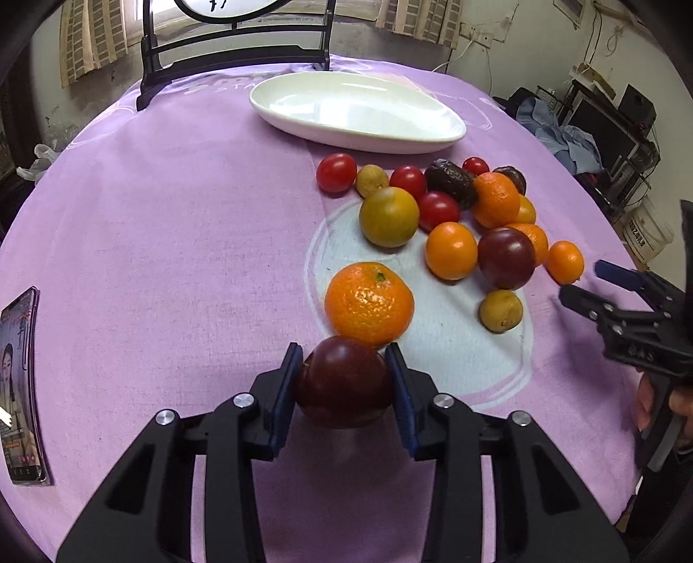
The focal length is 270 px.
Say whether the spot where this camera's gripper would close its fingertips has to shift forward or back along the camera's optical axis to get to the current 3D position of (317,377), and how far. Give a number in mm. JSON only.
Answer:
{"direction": "back", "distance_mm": 40}

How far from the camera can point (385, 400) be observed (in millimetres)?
96

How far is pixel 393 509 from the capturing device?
0.296ft

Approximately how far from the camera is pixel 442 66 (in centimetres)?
83.1

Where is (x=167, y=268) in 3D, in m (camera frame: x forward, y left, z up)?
(0.142, 0.110, 0.011)

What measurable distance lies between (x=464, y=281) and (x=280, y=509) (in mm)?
171

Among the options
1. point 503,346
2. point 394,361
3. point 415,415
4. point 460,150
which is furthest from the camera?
point 460,150

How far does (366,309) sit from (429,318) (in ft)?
0.171

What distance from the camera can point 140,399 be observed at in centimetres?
10.0

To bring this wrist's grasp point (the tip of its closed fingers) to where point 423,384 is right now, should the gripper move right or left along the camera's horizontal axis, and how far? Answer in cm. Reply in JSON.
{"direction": "right", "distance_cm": 3.0}

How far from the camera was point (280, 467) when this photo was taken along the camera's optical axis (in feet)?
0.319

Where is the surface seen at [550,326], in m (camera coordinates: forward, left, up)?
(0.157, -0.160, -0.032)

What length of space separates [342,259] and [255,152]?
14.2 cm

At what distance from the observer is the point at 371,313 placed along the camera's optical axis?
11.5 centimetres

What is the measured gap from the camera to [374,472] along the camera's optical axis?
0.329 ft

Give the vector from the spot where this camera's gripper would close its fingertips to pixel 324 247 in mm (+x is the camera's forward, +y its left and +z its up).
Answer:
(36, 11, 59)

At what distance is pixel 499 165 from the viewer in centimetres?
27.8

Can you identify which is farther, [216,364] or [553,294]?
[553,294]

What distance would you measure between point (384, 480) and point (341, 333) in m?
0.075

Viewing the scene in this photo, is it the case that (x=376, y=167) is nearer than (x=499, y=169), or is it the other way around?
(x=376, y=167)

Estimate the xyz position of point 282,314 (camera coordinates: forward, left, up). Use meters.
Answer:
(0.138, 0.032, -0.016)

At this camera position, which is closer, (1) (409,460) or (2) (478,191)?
(1) (409,460)

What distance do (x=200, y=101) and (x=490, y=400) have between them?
0.461m

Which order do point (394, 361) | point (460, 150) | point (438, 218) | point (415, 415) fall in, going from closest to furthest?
point (415, 415)
point (394, 361)
point (438, 218)
point (460, 150)

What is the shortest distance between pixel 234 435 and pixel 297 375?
0.042 m

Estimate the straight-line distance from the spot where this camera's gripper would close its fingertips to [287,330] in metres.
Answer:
0.030

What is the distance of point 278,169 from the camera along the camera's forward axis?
203 millimetres
